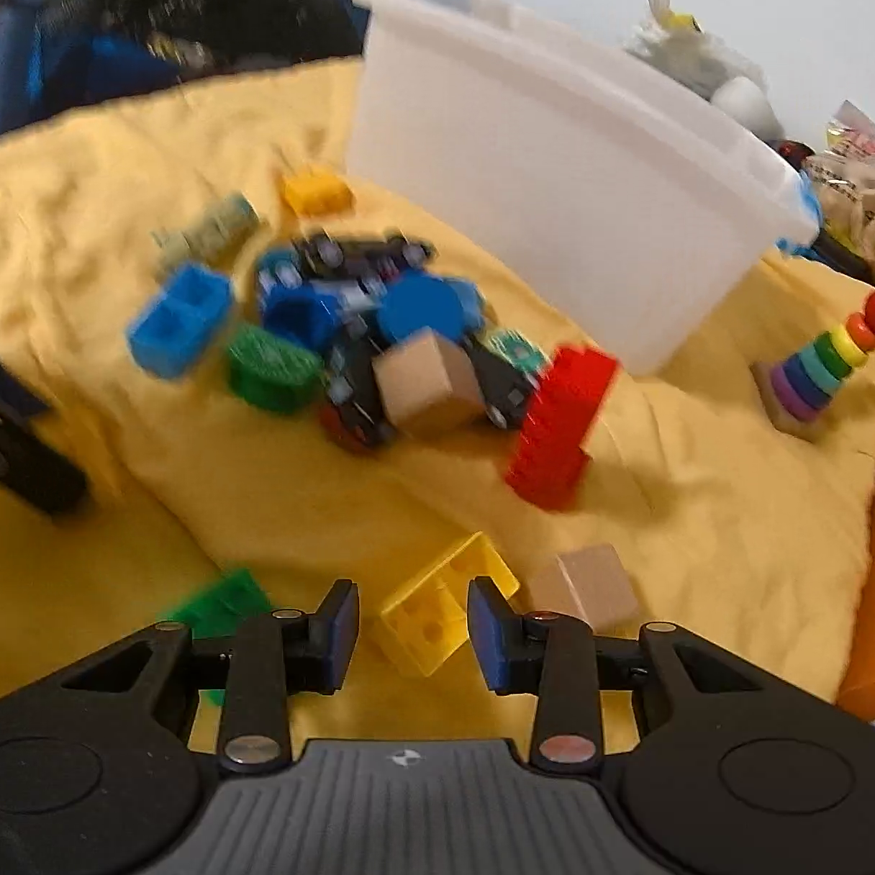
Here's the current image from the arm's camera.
in the photo, does the wooden cube seen at (429, 391) have to go down or up to get to the white bin seen at (629, 202)? -> up
Which direction, right or left, would a robot push the wooden cube seen at (429, 391) to get it to the yellow cloth seen at (737, 527)? -> right
Which way, up or down in the image, would the wooden cube seen at (429, 391) have to slide to end up at the yellow cloth seen at (737, 527)? -> down
To get to the wooden cube seen at (429, 391), must the white bin seen at (629, 202) move right or left in the picture? -> left
Compared with 20 millimetres, is the wooden cube seen at (429, 391) narrower? Reply YES or NO. -> NO
